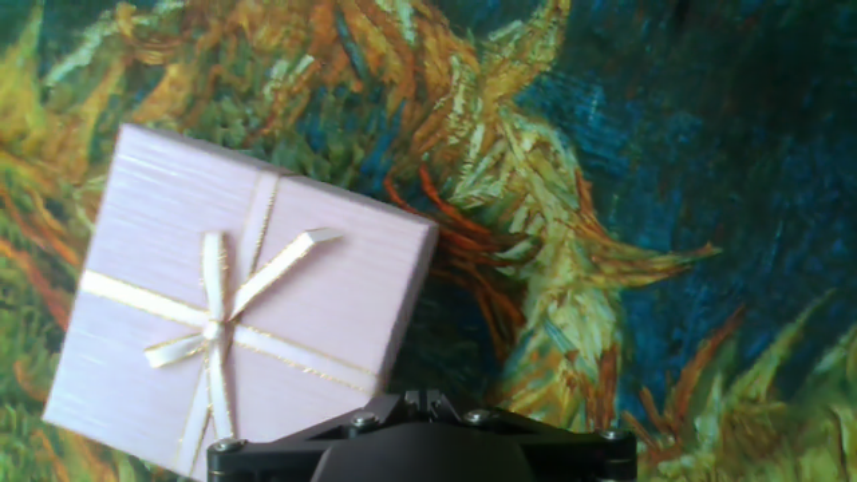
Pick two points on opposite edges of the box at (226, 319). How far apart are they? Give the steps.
True span ≈ 14.7 cm
Opposite edges: (85, 271), (388, 375)
Apparent span = sqrt((388 - 85)^2 + (375 - 271)^2) = 320 px
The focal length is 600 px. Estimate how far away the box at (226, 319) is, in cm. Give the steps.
Depth = focal length * true span / apparent span = 600 * 14.7 / 320 = 27.6 cm
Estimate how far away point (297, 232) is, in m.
0.252
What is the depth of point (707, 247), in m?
0.323
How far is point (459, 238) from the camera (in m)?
0.337
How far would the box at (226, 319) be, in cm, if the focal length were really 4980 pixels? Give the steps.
Depth = focal length * true span / apparent span = 4980 * 14.7 / 320 = 228.8 cm
